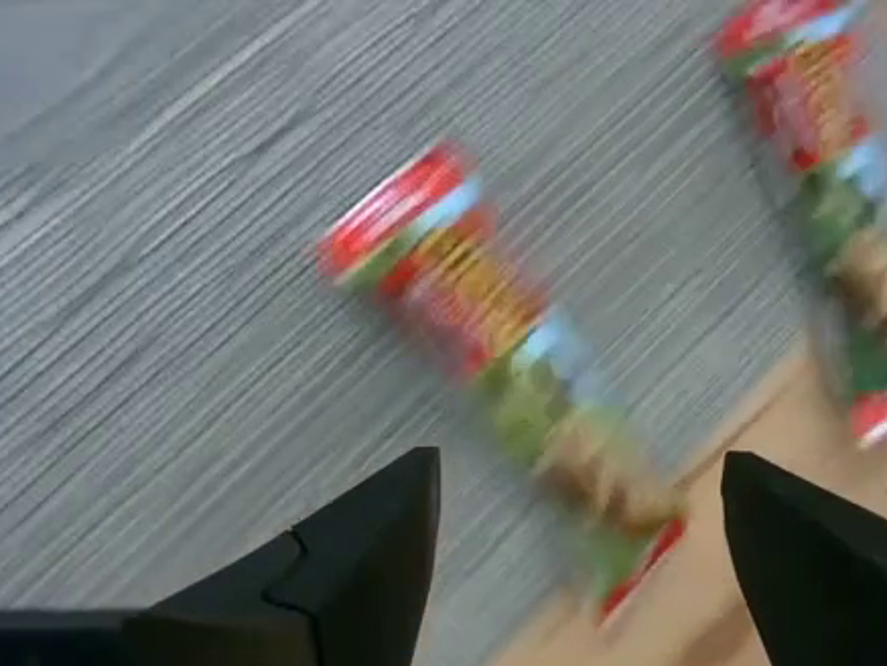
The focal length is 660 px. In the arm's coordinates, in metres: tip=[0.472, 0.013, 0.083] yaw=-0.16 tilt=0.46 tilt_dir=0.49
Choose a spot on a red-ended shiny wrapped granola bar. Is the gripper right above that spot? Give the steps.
Red-ended shiny wrapped granola bar: pixel (498, 376)
Where the gripper would land: (493, 436)
Gap right in the picture ~ 0.000 m
Gap up in the picture ~ 0.015 m
Picture right, in the arm's axes = (cos(yaw), sin(yaw)) = (cos(-0.16), sin(-0.16)) = (0.987, -0.159)
Picture up, in the arm's axes = (-sin(yaw), cos(yaw)) = (0.159, 0.987)
Move = gap right * picture right + gap up * picture up = 0.000 * (0.987, -0.159) + 0.015 * (0.159, 0.987) = (0.002, 0.015) m
New position = tip + move = (0.472, 0.013) + (0.002, 0.015) = (0.474, 0.028) m
Length of the move = sqrt(0.002**2 + 0.015**2) = 0.015 m
Lined up (within 0.02 m)? 0.015 < 0.02, so yes
